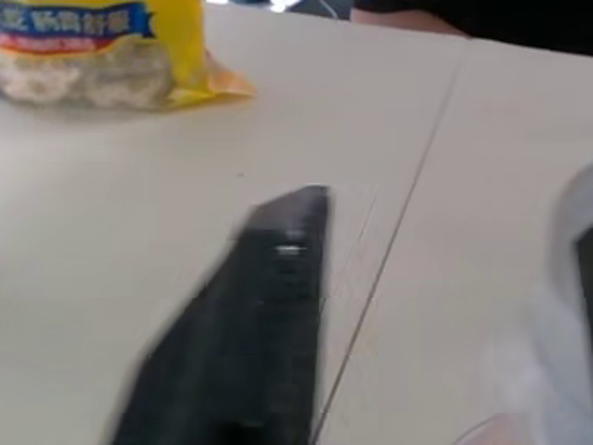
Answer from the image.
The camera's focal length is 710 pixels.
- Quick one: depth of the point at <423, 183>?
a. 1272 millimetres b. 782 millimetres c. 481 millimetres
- c. 481 millimetres
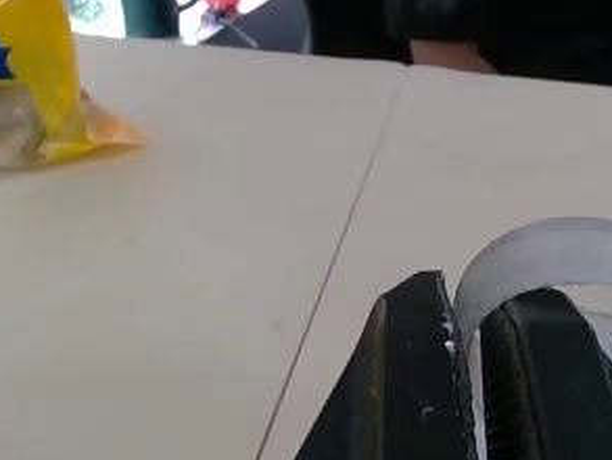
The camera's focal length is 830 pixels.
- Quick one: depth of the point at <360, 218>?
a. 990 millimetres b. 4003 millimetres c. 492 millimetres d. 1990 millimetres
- c. 492 millimetres
